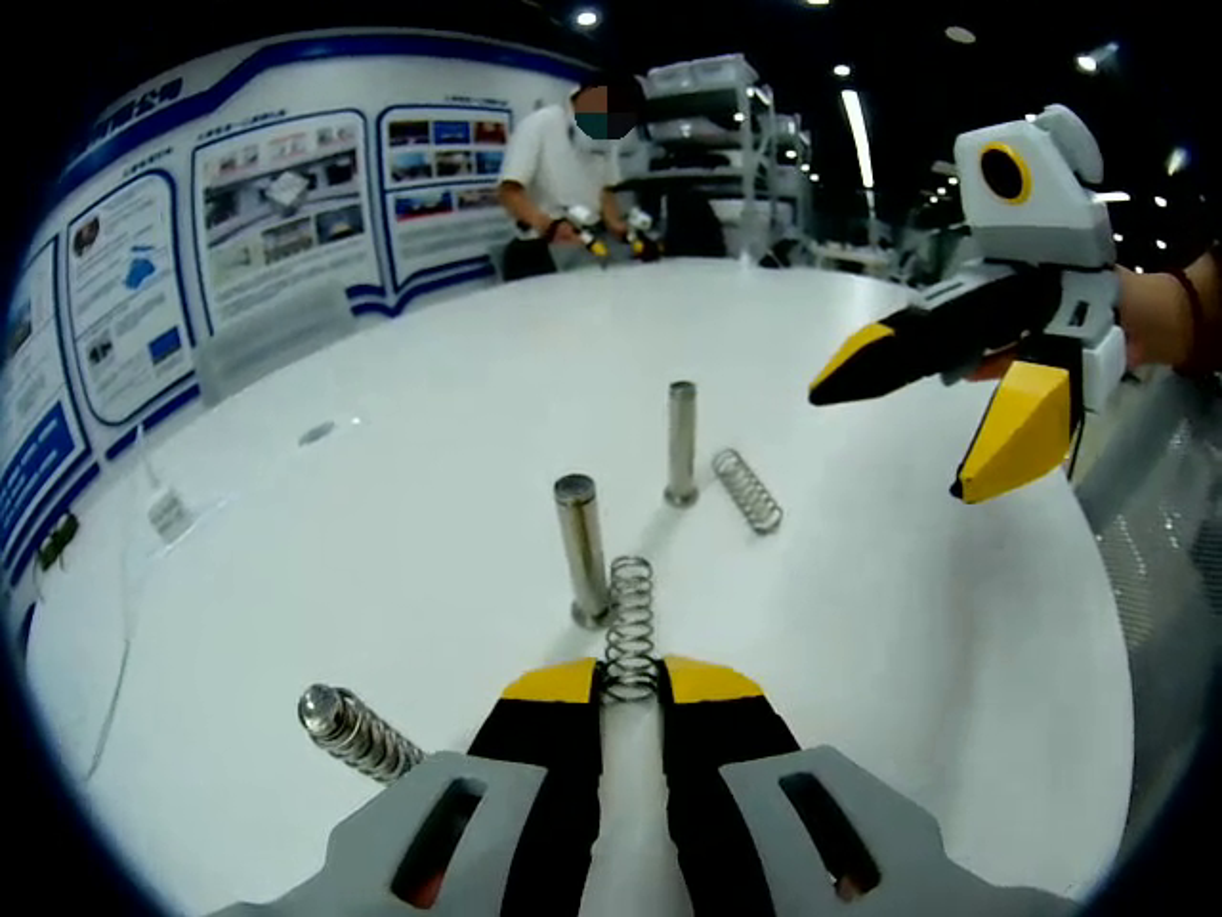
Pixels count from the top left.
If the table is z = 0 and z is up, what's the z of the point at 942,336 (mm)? around 91 mm
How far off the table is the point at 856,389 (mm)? around 65 mm
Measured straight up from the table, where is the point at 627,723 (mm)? around 0 mm
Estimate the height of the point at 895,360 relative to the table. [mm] around 78 mm
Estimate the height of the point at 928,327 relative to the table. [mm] around 94 mm
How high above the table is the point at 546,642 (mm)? around 0 mm
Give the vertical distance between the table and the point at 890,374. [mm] around 72 mm
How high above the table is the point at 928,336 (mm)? around 90 mm
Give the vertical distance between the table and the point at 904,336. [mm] around 88 mm
